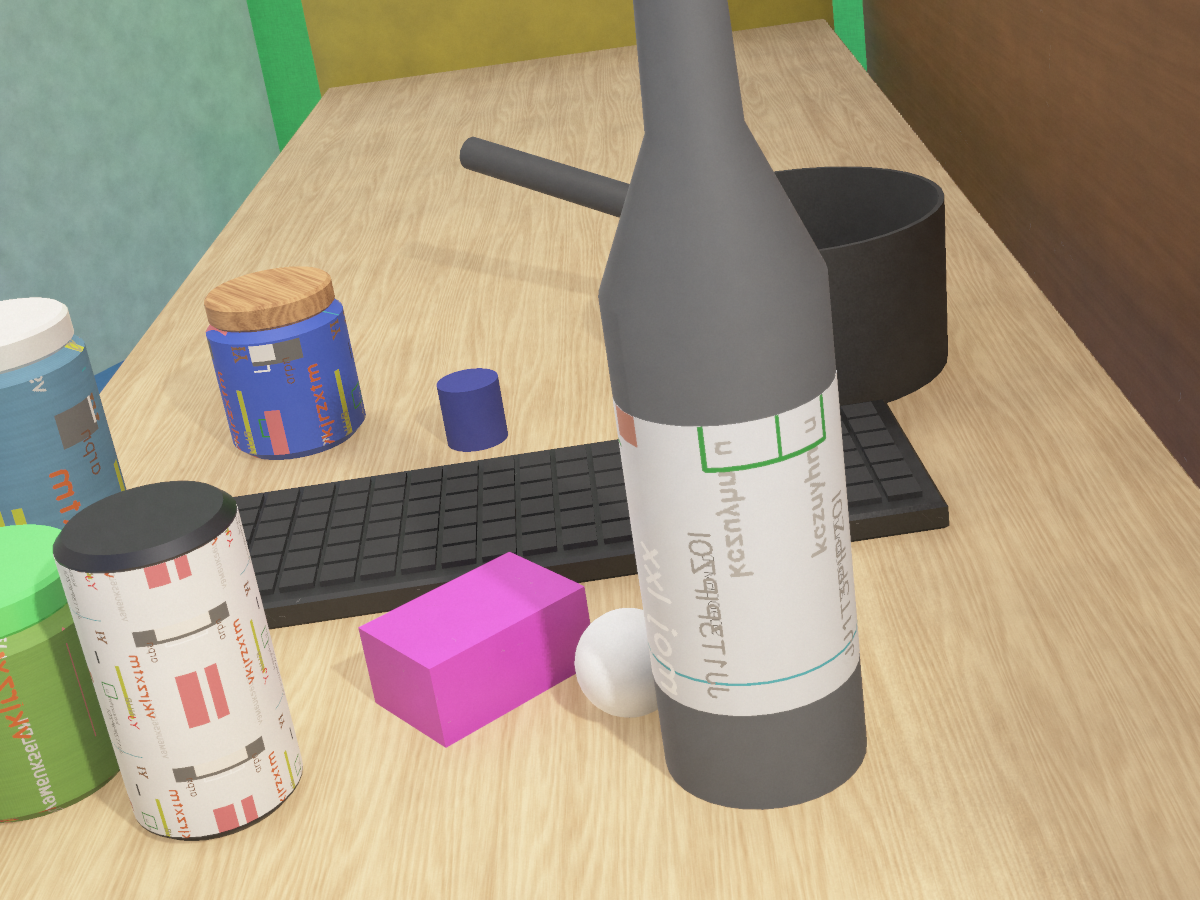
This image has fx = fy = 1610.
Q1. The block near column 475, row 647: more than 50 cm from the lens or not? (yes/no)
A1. Yes

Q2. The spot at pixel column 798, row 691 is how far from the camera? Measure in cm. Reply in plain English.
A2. I'd estimate 55.3 cm.

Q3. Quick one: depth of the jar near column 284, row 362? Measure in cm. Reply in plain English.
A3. Estimated at 89.6 cm.

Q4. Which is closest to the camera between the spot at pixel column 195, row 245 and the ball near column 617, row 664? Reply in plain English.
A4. The ball near column 617, row 664, it seems.

